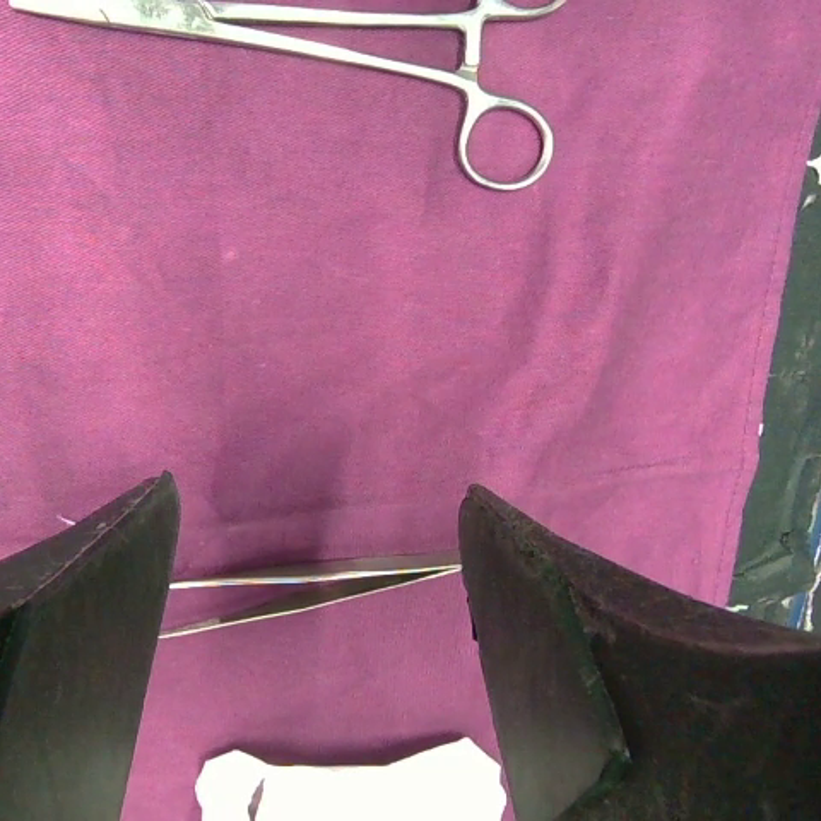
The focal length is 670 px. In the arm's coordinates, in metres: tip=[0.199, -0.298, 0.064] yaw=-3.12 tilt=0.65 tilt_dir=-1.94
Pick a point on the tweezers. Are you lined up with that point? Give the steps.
Tweezers: pixel (341, 580)
Going straight down, the gripper lands at: (269, 435)
Gap right in the image ≈ 0.022 m
Gap up in the image ≈ -0.049 m
Image right, in the arm's axes = (cos(yaw), sin(yaw)) = (cos(-3.12), sin(-3.12)) = (-1.000, -0.022)
Image up, in the arm's axes = (-sin(yaw), cos(yaw)) = (0.022, -1.000)
Move = gap right · image right + gap up · image up = 0.022 · (-1.000, -0.022) + (-0.049) · (0.022, -1.000) = (-0.023, 0.049) m
Target = tip + move = (0.199, -0.298) + (-0.023, 0.049) = (0.176, -0.249) m
Length of the move = √((-0.023)² + 0.049²) = 0.054 m
Lined up (within 0.02 m)? 0.054 ≥ 0.02, so no
